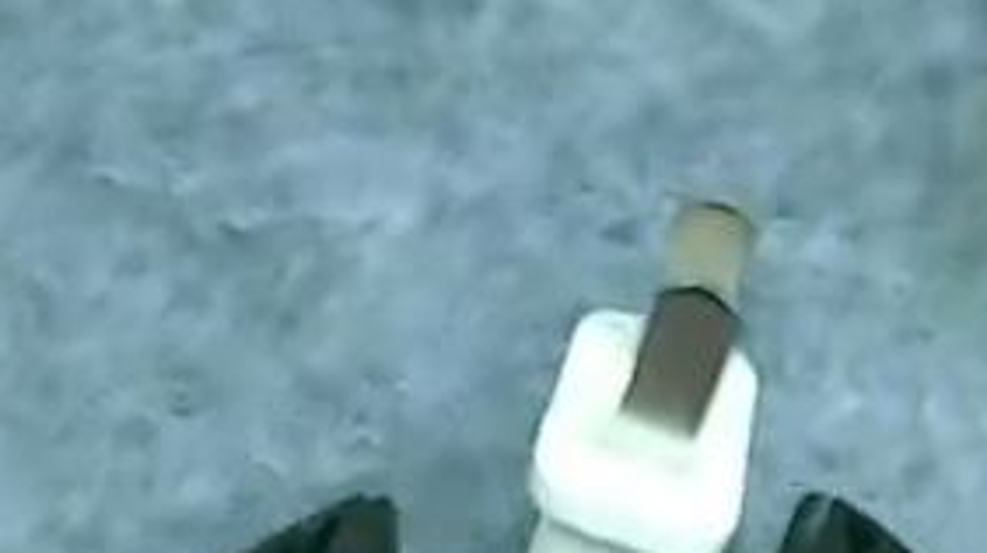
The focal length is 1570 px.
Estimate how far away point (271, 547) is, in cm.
12.4
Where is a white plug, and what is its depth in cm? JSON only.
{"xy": [635, 498], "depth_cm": 10.9}
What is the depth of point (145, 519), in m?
0.136
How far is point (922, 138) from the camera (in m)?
0.119
